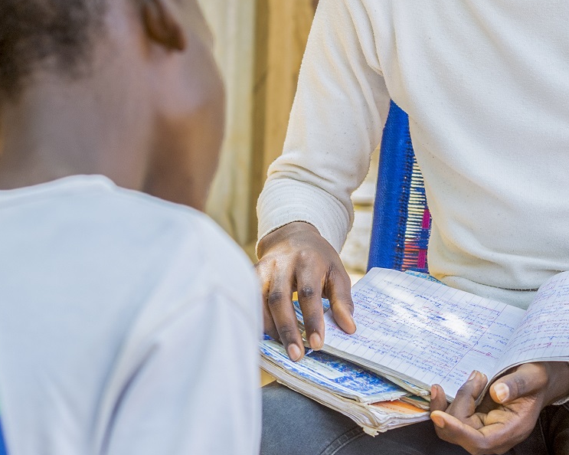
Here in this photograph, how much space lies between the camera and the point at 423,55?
2.19 meters

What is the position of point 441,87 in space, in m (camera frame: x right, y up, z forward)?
(0.22, 0.19, 2.18)

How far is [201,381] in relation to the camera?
1.02 meters

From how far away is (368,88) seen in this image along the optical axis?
2.28 m

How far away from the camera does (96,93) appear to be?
1116 millimetres

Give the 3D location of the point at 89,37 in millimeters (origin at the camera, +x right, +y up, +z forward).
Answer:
(-135, 132, 1109)

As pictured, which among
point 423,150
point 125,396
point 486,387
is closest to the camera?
point 125,396

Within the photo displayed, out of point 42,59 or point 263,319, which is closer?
point 42,59

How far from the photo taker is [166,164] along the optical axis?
1.17 meters

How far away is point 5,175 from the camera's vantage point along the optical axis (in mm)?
1116

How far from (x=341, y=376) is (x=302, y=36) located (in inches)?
136

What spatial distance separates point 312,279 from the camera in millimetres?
2027

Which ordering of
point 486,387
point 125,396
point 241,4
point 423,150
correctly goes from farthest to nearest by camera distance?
1. point 241,4
2. point 423,150
3. point 486,387
4. point 125,396

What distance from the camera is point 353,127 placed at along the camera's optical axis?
228 cm

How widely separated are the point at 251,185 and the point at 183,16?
3.31 metres

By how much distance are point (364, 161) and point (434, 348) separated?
1.32ft

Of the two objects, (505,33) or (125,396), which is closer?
(125,396)

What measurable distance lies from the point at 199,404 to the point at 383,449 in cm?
99

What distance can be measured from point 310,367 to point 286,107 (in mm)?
2510

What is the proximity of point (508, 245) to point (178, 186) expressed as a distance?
102 cm

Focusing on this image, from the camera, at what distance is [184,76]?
1.15 meters

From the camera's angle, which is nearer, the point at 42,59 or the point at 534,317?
the point at 42,59

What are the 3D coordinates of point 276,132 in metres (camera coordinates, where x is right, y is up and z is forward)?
(-0.02, 0.26, 4.39)
